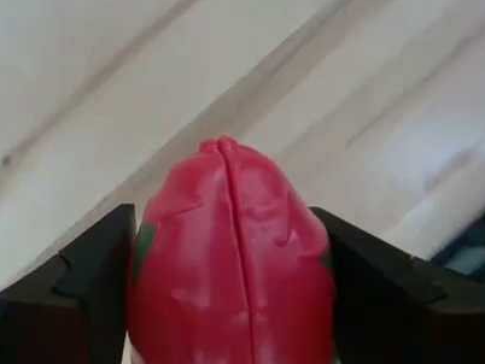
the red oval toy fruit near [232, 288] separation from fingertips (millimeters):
35
